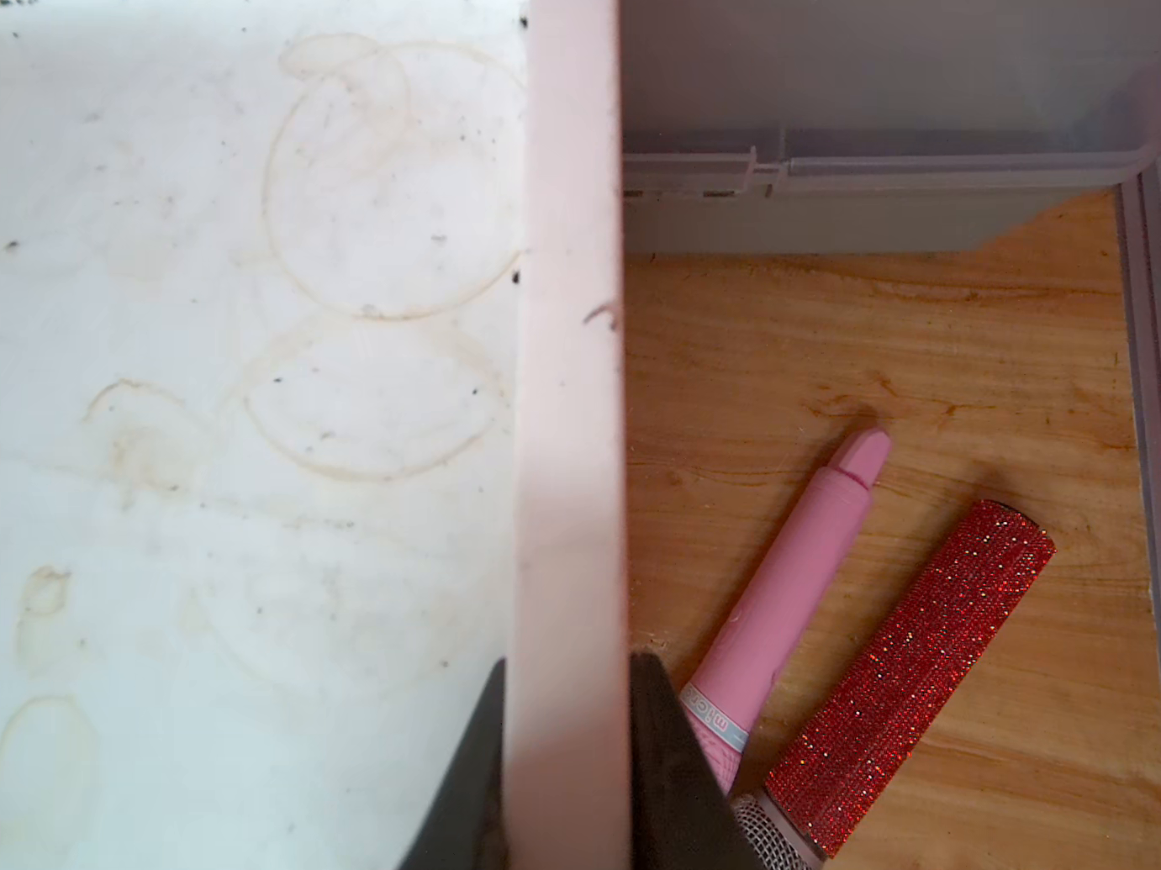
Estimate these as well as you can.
- How far is the pink microphone located at (730, 687) from me, looking through this camera, in centimeters? Format: JSON
- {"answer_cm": 28.4}
- Determine the distance from the red glittery cylinder located at (831, 774) to the pink microphone located at (730, 687). Report lengths in centimeters. Format: JSON
- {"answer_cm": 5.6}
- How far off is the red glittery cylinder located at (831, 774) from whoever took this picture, in centimeters? Format: JSON
- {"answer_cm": 26.9}
